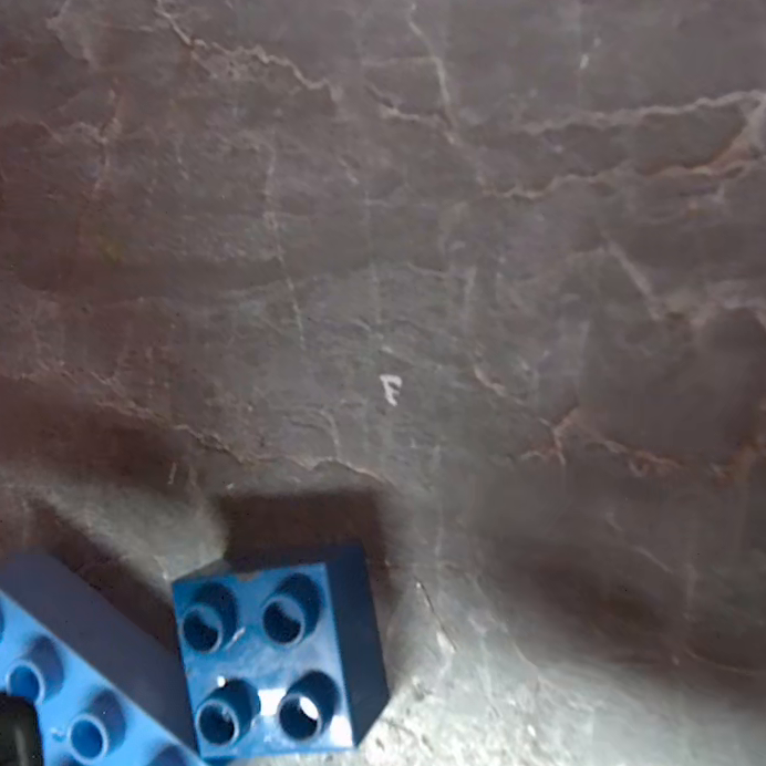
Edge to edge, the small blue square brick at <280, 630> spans 3.6 centimetres.
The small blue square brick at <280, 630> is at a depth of 13.1 centimetres.
